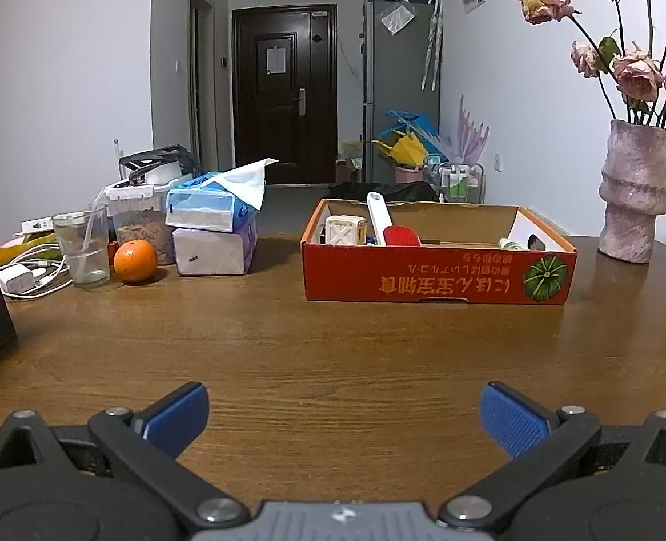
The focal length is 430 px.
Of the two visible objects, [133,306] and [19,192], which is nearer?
[133,306]

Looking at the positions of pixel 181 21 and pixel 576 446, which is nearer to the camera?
pixel 576 446

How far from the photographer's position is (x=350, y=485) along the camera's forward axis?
25.1 cm

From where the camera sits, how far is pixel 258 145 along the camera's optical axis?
468.4 cm

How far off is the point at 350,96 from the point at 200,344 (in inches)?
180.65

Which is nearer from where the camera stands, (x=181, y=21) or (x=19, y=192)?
(x=19, y=192)

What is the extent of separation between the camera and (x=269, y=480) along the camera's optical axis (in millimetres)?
255

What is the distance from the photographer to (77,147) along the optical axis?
250.2 centimetres

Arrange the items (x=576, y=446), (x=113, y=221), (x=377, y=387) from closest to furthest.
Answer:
(x=576, y=446)
(x=377, y=387)
(x=113, y=221)

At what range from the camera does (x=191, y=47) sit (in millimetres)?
3259

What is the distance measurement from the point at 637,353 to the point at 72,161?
10.409 ft

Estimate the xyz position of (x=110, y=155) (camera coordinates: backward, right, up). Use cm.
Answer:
(-255.1, -151.2, 78.5)

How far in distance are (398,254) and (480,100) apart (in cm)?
199.4

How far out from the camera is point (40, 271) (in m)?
0.58

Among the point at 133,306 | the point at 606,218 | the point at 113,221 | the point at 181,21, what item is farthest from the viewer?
the point at 181,21

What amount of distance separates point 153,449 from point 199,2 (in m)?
4.20

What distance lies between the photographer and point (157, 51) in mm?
2468

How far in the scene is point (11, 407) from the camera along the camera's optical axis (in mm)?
298

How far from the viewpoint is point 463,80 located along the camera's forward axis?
2.35 m

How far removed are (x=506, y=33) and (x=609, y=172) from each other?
141.8 cm

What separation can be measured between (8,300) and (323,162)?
4490 millimetres

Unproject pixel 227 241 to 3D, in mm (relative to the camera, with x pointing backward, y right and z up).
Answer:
(-557, -140, 39)

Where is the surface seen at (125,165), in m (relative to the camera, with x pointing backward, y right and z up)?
(-0.600, -0.325, 0.166)
